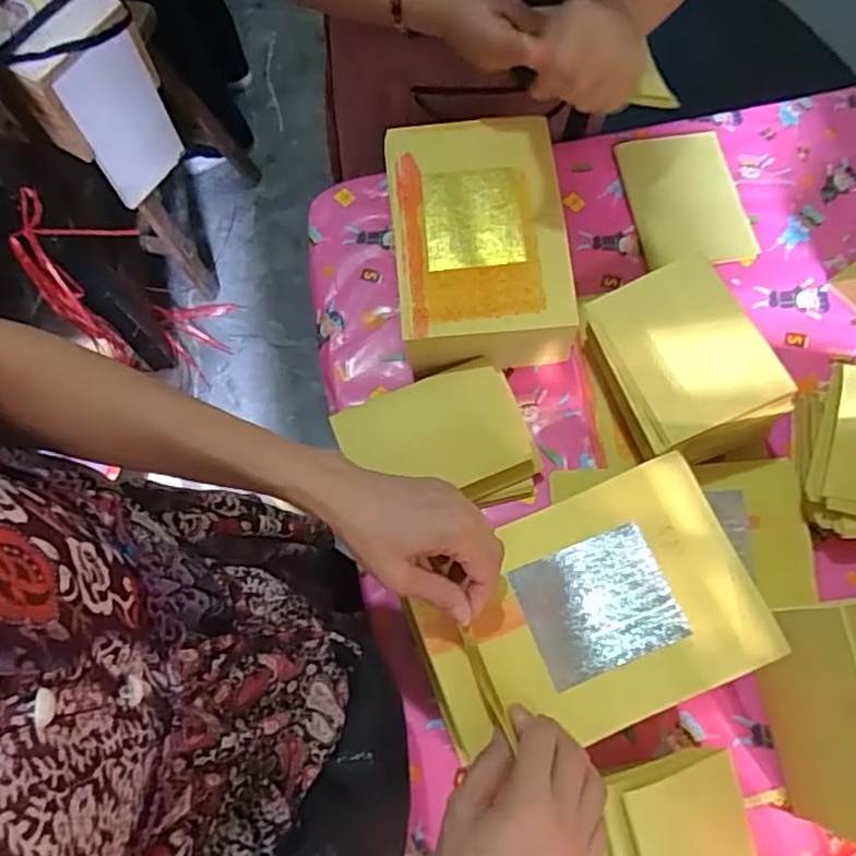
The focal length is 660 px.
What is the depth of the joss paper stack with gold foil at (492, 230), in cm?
65.7
